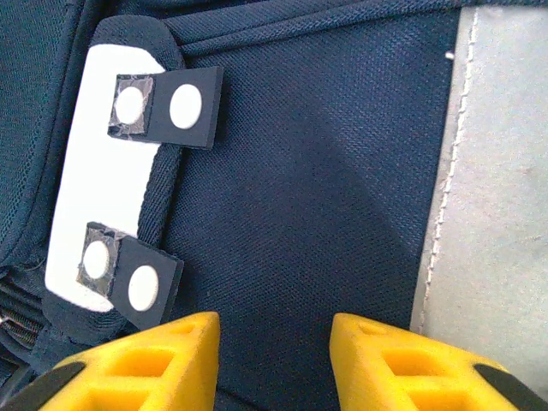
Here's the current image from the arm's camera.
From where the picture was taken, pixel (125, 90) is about 125 mm away.
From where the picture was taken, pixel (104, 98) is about 132 mm away.
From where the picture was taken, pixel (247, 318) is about 105 mm away.
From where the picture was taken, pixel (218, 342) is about 92 mm away.
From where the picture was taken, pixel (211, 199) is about 115 mm away.
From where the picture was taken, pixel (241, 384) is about 106 mm away.
